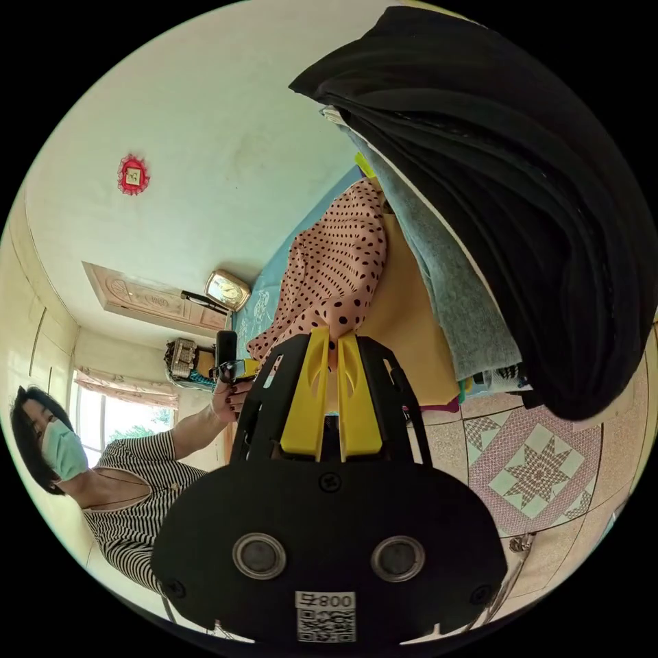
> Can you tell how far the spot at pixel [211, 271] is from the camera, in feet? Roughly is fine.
4
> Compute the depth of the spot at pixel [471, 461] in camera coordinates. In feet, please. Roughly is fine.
2
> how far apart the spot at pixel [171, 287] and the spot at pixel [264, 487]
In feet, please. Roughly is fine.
6
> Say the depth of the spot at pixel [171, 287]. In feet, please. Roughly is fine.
4
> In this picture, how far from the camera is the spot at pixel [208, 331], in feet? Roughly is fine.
7
